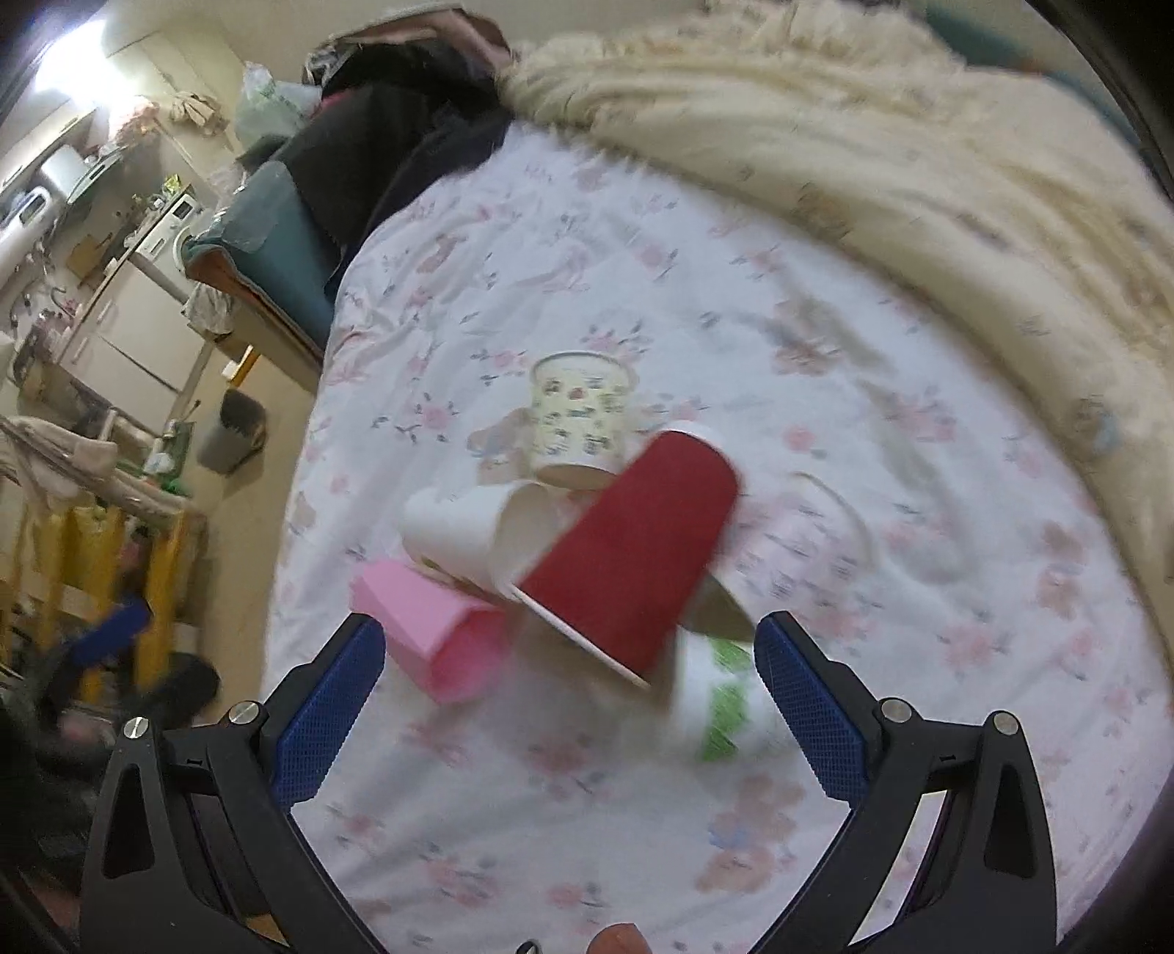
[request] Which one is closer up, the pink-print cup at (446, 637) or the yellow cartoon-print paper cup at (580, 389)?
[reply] The pink-print cup
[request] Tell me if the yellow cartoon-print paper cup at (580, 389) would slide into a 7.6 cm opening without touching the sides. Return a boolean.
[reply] True
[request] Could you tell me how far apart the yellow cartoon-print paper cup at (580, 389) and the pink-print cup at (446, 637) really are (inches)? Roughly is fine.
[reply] ~6 in
